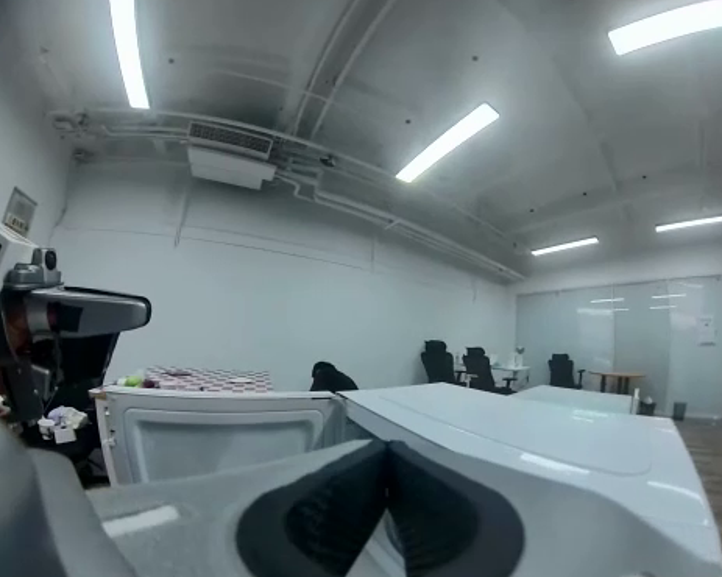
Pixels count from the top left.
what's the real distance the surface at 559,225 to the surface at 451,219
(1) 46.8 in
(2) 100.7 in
2
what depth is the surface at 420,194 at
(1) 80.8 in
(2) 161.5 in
2
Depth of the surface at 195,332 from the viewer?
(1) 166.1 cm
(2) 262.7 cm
2
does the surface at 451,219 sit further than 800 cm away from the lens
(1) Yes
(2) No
2
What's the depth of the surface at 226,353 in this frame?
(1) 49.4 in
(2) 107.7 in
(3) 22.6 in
2
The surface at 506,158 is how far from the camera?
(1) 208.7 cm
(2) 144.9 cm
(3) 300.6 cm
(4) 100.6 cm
3
